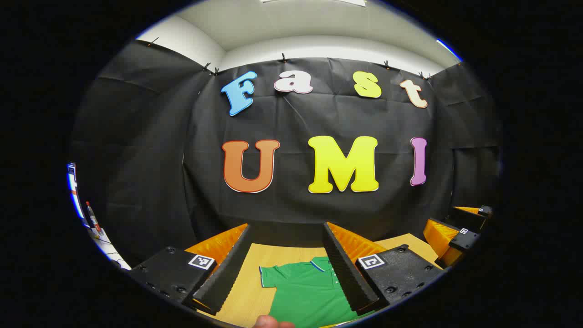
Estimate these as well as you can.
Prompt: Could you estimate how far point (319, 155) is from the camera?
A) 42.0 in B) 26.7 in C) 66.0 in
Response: B

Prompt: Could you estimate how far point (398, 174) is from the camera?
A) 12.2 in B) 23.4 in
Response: B

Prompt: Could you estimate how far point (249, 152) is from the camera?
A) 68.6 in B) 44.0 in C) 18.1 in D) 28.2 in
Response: D

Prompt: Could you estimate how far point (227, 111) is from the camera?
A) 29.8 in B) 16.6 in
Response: A

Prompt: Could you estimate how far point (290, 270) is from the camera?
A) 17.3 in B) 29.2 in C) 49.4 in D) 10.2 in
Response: A

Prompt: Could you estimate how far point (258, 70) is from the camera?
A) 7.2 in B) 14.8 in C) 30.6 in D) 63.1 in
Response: C

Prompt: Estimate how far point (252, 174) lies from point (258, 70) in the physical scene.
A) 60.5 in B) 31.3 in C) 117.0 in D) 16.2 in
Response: B

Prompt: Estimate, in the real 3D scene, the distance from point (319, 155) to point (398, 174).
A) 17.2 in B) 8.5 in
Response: A

